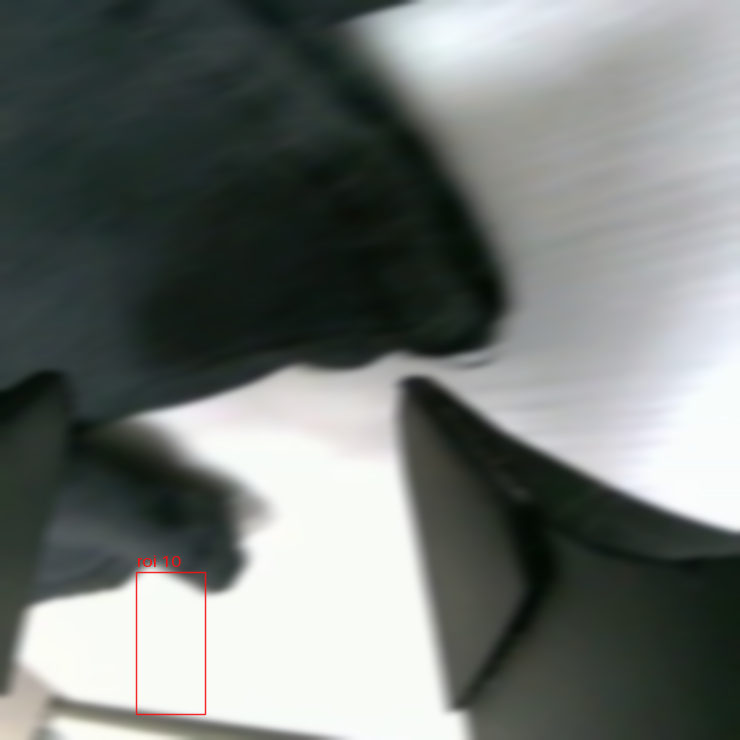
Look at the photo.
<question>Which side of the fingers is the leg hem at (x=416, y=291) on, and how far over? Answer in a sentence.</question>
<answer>It's 3.4 cm to the right.</answer>
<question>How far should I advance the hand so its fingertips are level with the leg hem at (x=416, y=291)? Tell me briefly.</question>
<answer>Something like 1.2 cm.</answer>
